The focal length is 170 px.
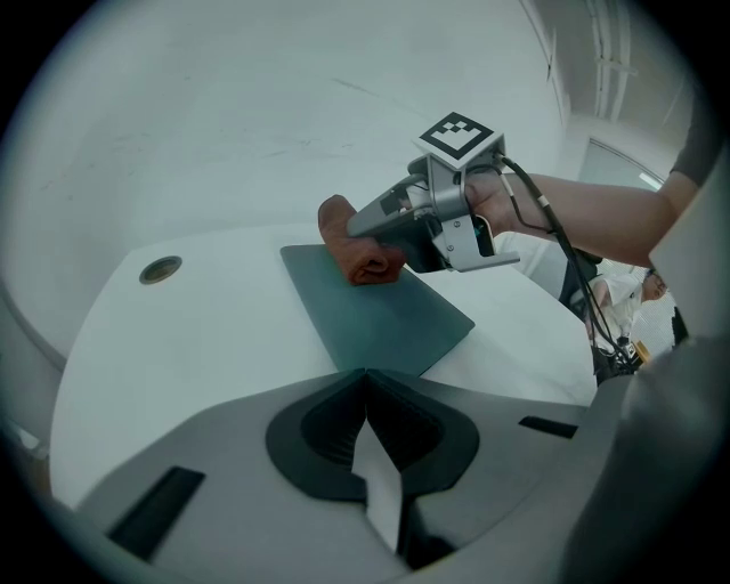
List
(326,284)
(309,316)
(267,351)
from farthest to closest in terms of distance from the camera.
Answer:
(326,284), (309,316), (267,351)

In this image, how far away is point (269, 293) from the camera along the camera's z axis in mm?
186

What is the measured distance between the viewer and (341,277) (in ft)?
0.70

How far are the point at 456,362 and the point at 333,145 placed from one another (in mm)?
442

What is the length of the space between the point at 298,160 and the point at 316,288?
0.944ft

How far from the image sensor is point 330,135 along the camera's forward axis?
0.922 feet

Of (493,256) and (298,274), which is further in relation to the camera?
(298,274)

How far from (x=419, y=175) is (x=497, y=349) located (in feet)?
0.77

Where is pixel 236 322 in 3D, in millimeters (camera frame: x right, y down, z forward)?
(-129, 31, 146)

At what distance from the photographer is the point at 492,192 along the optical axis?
0.13 m

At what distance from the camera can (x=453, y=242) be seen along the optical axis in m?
0.14

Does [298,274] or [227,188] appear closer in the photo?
[298,274]

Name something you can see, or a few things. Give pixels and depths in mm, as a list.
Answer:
- cloth (358, 258): 193 mm
- notebook (378, 315): 175 mm

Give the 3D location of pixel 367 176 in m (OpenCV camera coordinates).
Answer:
(0.004, -0.286, 0.381)

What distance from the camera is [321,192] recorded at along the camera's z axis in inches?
13.78

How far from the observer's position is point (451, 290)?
0.910 feet

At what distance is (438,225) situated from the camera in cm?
17.5

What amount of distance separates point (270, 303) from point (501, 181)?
262 millimetres
